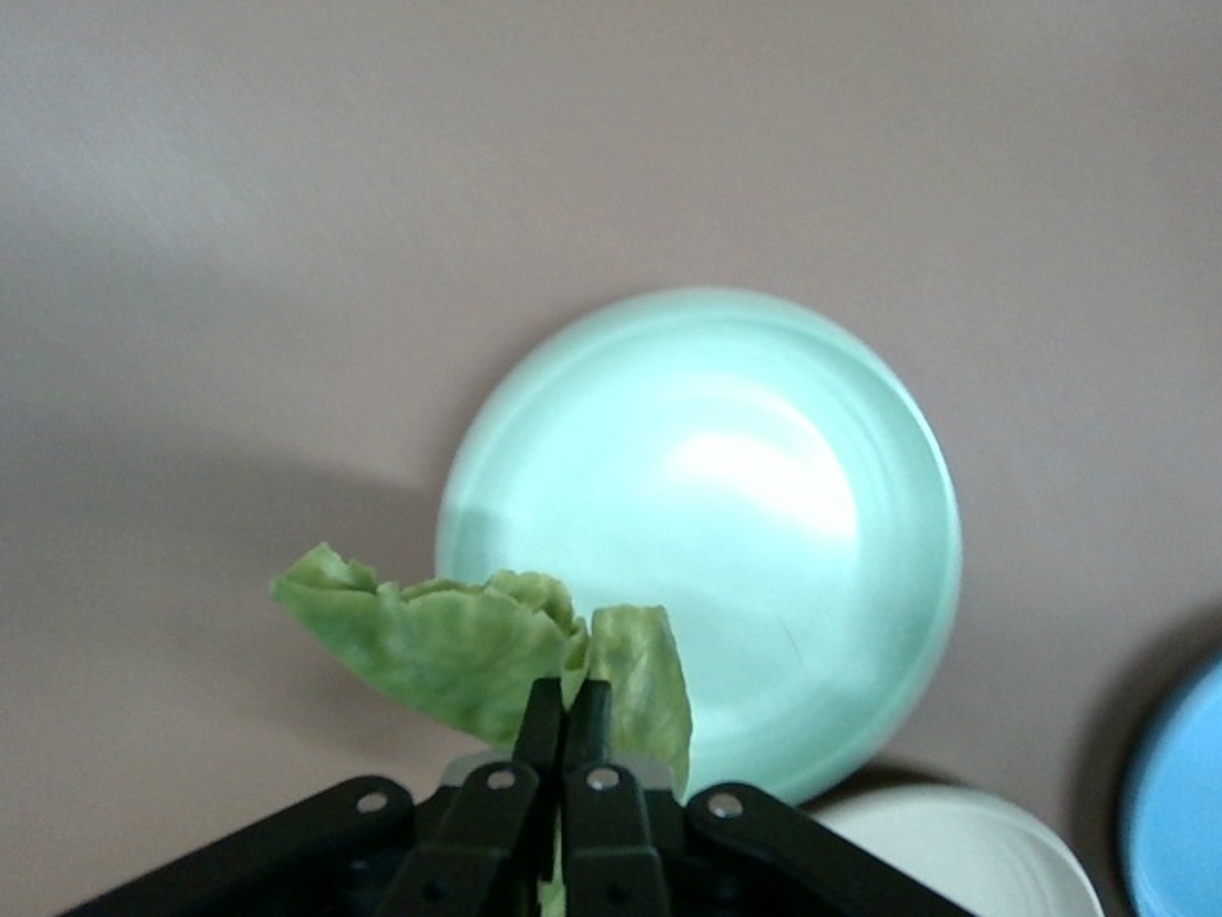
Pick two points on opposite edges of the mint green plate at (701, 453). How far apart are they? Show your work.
Actual span ≈ 20.0 cm
Edge pixels: (530, 356), (923, 690)
Span in pixels = sqrt((923 - 530)^2 + (690 - 356)^2) = 516 px
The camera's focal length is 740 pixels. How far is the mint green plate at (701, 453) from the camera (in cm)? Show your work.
Depth = focal length * actual span / span in pixels = 740 * 20.0 / 516 = 28.7 cm
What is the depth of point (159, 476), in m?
0.27
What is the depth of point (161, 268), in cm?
26.0
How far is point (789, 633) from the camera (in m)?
0.30
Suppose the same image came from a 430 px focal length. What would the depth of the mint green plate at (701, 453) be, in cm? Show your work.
Depth = focal length * actual span / span in pixels = 430 * 20.0 / 516 = 16.7 cm
